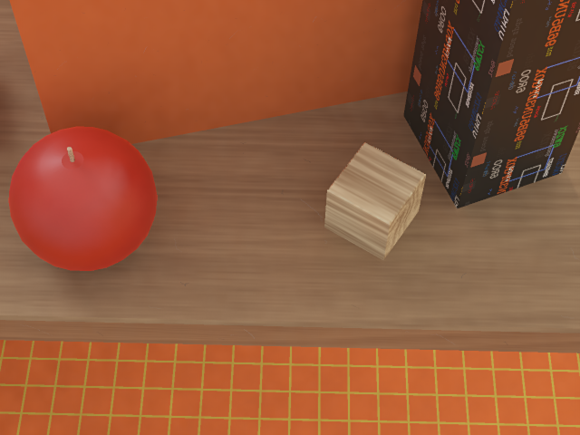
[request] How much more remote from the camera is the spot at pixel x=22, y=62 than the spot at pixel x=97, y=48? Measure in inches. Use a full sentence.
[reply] Behind the spot at pixel x=97, y=48, at a greater camera distance, sits the spot at pixel x=22, y=62, by 4.4 in.
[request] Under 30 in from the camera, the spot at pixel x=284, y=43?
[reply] Yes
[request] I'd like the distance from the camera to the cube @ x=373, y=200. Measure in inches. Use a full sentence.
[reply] Measured from the camera, the cube @ x=373, y=200 is 22.4 in away.
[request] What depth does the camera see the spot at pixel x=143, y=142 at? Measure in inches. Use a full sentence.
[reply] The spot at pixel x=143, y=142 is at a depth of 25.2 in.
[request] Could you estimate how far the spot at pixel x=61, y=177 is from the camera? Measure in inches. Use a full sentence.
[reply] The spot at pixel x=61, y=177 is at a depth of 21.1 in.
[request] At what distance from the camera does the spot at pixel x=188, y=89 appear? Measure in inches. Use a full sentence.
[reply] The spot at pixel x=188, y=89 appears at a camera distance of 23.9 in.
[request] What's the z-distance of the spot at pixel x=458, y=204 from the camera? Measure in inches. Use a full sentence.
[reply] In camera coordinates, the spot at pixel x=458, y=204 has a depth of 24.0 in.
